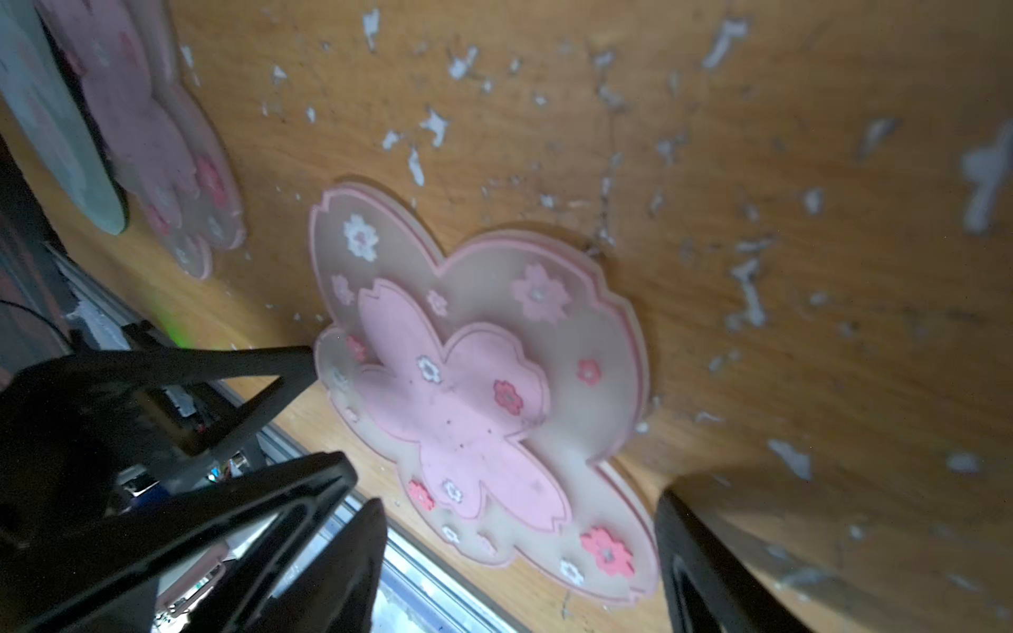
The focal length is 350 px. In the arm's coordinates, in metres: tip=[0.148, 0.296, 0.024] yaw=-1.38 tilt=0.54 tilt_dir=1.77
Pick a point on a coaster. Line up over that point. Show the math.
Coaster: pixel (481, 395)
Going straight down, the gripper lands at: (542, 464)
Error right in the image: about -0.022 m
Error up in the image: about 0.017 m
Image right, in the arm's axes = (cos(yaw), sin(yaw)) = (cos(-1.38), sin(-1.38)) = (0.190, -0.982)
Image up, in the arm's axes = (-sin(yaw), cos(yaw)) = (0.982, 0.190)
Move = error right * image right + error up * image up = -0.022 * (0.190, -0.982) + 0.017 * (0.982, 0.190) = (0.013, 0.025) m
Target = tip + move = (0.148, 0.296) + (0.013, 0.025) = (0.161, 0.321) m
Distance to move = sqrt(0.013^2 + 0.025^2) = 0.028 m
Already lined up (within 0.02 m)? 0.028 >= 0.02, so no
